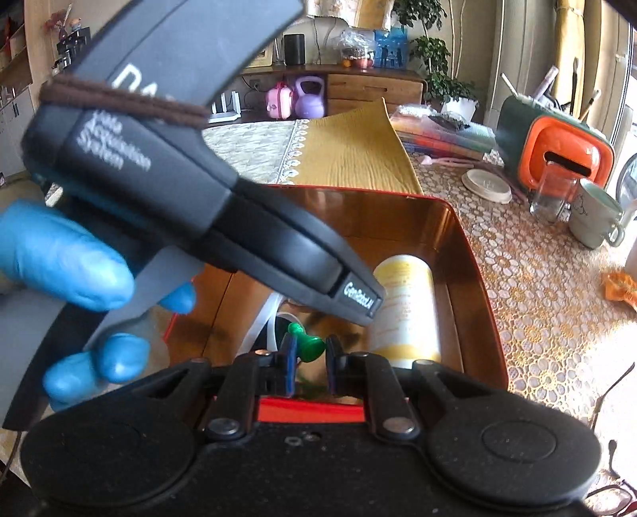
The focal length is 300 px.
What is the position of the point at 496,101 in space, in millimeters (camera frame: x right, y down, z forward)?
(982, -915, 1175)

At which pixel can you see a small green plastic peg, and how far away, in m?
(307,343), 0.130 m

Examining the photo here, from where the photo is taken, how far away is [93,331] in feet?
0.26

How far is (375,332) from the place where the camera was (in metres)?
0.17

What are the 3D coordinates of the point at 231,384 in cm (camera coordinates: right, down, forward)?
(-2.2, 3.0, 7.3)

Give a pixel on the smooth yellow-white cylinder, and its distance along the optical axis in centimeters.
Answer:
[404, 302], 17.0 centimeters

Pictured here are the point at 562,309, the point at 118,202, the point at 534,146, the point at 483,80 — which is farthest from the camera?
the point at 483,80

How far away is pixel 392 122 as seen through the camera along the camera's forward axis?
1.476 feet

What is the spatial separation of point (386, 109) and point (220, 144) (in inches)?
12.03

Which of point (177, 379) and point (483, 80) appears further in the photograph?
point (483, 80)

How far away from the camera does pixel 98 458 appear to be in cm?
3.7

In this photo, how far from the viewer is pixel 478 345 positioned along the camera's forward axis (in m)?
0.16

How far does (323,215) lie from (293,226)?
0.653ft

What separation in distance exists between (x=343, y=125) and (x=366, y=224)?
0.34 metres

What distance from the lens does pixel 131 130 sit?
1.73 inches

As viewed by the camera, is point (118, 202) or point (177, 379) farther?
point (177, 379)

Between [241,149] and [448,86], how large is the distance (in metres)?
1.34

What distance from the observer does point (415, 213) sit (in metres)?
0.24

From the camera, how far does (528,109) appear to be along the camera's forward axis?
29.9 centimetres
